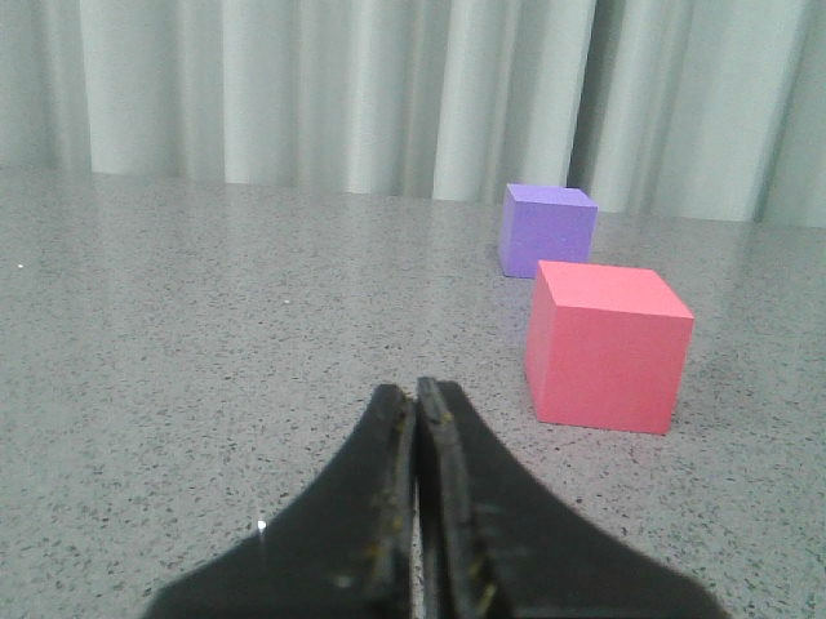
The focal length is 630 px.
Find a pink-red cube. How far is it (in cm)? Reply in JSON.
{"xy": [607, 344], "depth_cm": 28.0}
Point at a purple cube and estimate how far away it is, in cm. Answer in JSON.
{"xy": [549, 231], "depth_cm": 47.1}
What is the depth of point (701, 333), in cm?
40.7
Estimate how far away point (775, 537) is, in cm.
23.7
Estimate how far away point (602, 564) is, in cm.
6.3
